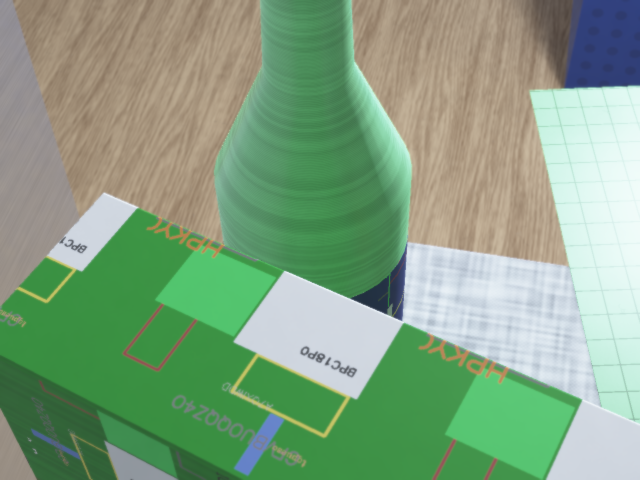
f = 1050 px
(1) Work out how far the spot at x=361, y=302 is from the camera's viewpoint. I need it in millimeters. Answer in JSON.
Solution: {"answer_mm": 414}
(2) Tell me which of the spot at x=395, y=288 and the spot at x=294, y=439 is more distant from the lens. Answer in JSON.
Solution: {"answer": "spot at x=395, y=288"}
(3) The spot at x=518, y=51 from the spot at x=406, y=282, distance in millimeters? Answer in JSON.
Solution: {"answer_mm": 1505}
